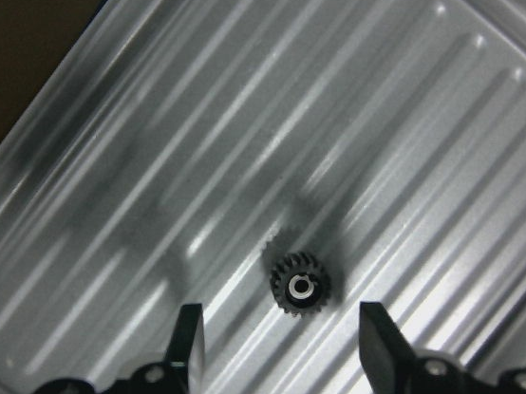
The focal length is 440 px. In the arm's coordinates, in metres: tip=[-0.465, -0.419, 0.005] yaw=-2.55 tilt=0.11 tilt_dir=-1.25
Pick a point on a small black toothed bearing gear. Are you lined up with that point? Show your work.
Small black toothed bearing gear: pixel (299, 281)
Where the gripper would land: (278, 318)
Error right in the picture ≈ 0.008 m
Error up in the picture ≈ 0.017 m
Picture right, in the arm's axes = (cos(yaw), sin(yaw)) = (cos(-2.55), sin(-2.55)) = (-0.830, -0.558)
Picture up, in the arm's axes = (-sin(yaw), cos(yaw)) = (0.558, -0.830)
Move = error right × picture right + error up × picture up = 0.008 × (-0.830, -0.558) + 0.017 × (0.558, -0.830) = (0.003, -0.019) m
New position = tip + move = (-0.465, -0.419) + (0.003, -0.019) = (-0.462, -0.438) m
Length of the move = √(0.003² + (-0.019)²) = 0.019 m
Lined up (within 0.02 m)? 0.019 < 0.02, so yes
